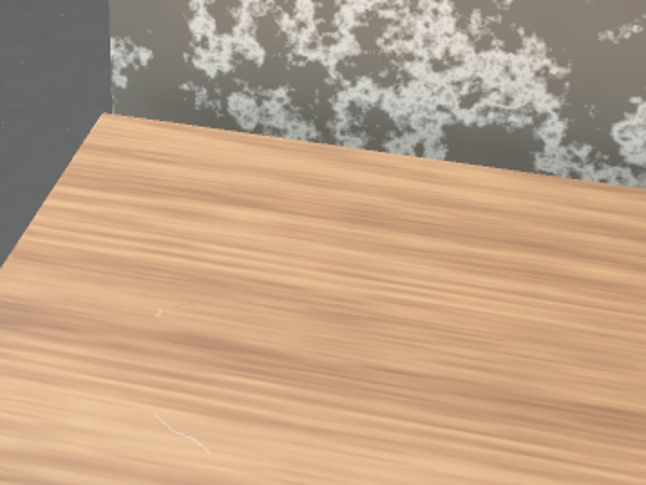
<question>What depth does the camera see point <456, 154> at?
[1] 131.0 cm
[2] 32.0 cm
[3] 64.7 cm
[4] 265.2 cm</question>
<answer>3</answer>
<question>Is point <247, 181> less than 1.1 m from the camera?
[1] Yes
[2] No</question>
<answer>1</answer>
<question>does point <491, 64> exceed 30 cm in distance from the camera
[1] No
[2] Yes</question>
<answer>2</answer>
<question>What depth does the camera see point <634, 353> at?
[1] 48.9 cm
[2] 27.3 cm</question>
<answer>1</answer>
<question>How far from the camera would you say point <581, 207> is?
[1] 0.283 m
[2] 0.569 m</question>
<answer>2</answer>
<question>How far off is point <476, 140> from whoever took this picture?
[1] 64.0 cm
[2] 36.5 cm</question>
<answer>1</answer>
